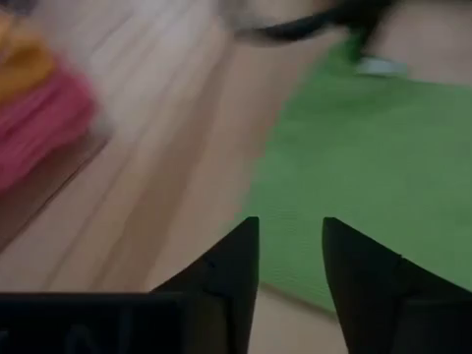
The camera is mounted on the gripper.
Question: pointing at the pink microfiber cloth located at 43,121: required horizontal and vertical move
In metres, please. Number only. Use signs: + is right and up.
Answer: -0.135, +0.026

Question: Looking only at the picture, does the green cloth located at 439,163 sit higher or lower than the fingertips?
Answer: higher

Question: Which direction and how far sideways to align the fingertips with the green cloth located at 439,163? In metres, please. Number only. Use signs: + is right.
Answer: +0.101

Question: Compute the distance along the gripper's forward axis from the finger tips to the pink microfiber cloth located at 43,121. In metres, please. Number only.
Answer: 0.079

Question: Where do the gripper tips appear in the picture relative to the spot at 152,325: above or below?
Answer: above

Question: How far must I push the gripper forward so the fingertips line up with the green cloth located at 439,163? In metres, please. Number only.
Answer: 0.101

